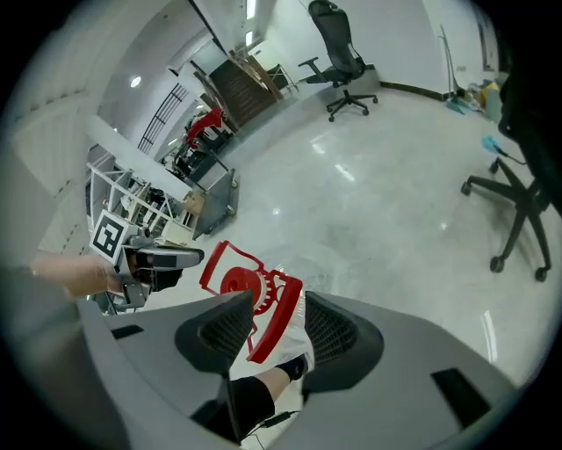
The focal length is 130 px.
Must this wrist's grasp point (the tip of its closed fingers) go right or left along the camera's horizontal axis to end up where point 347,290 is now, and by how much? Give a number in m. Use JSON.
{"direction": "right", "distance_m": 0.301}

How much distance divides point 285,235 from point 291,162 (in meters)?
0.808

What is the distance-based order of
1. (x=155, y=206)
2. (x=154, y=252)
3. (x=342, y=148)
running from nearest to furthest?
(x=154, y=252) → (x=342, y=148) → (x=155, y=206)

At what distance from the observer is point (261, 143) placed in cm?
174.1

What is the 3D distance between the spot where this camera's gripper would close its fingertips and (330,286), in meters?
0.540

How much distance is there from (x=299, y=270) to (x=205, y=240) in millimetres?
1300

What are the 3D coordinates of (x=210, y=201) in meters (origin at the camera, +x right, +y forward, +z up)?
(-0.842, 1.530, 0.337)

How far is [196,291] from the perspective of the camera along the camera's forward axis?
3.885 feet

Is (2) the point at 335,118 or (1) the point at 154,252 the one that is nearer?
(1) the point at 154,252

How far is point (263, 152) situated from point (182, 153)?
3.182 metres

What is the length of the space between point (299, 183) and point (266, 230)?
0.451 meters

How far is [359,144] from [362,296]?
1.038 meters

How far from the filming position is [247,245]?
1007mm

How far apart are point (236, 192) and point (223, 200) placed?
374 mm

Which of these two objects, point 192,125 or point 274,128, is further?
point 192,125

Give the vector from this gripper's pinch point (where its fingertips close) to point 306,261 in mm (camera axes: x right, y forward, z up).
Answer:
(157, 563, -117)

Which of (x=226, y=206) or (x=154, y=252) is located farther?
(x=226, y=206)

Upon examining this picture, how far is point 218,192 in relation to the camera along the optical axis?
1.519 m

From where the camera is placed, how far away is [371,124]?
2.799 ft

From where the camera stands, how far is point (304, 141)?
51.21 inches

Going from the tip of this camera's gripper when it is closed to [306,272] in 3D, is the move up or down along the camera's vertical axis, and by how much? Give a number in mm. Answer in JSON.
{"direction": "down", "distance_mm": 169}

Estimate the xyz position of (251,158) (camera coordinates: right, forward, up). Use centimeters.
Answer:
(-41.2, 190.4, 109.2)

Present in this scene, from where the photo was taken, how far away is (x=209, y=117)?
189.9 centimetres

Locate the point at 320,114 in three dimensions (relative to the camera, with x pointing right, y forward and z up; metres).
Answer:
(0.585, 1.437, 1.559)

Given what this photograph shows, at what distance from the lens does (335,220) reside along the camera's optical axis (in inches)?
27.05

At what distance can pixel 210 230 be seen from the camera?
155.1 centimetres

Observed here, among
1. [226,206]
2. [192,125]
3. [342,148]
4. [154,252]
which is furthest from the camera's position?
[192,125]
